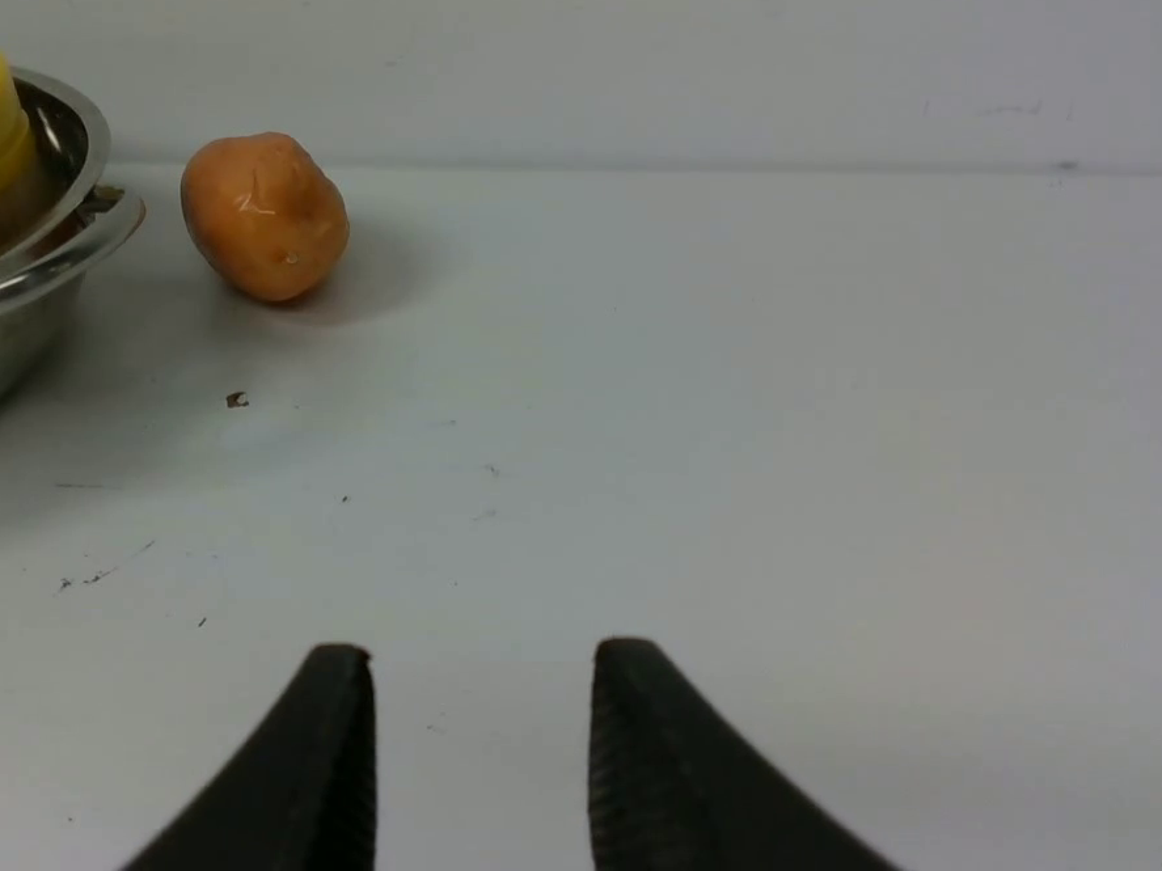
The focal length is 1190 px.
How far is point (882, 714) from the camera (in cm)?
30.2
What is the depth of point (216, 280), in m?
0.50
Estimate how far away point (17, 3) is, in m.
0.57
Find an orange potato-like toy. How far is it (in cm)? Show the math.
Position in the image: (267, 227)
Opposite edges: (205, 146), (321, 282)
Span in pixels = sqrt((321 - 205)**2 + (282 - 146)**2) = 179 px
Physical span ~ 7.0 cm
Distance = focal length * physical span / span in pixels = 1190 * 7.0 / 179 = 46.5 cm
